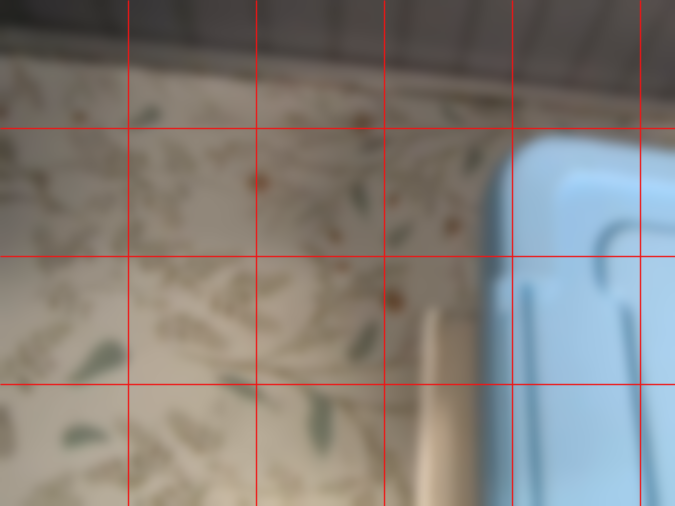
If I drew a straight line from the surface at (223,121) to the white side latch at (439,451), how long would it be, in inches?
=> 12.6 in
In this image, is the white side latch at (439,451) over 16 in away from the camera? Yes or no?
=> No
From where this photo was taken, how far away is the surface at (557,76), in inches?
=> 19.3 in
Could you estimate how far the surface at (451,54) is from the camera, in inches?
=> 18.9 in
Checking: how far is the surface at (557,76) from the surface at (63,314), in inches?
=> 17.0 in
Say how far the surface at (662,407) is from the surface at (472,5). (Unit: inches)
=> 14.2 in
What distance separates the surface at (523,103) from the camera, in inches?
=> 18.5 in
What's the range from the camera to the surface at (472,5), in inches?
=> 17.0 in
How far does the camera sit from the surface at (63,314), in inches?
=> 15.0 in
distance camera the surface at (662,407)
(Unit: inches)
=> 6.7 in
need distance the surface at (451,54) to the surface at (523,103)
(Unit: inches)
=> 3.1 in
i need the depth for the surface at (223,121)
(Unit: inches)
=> 17.4 in
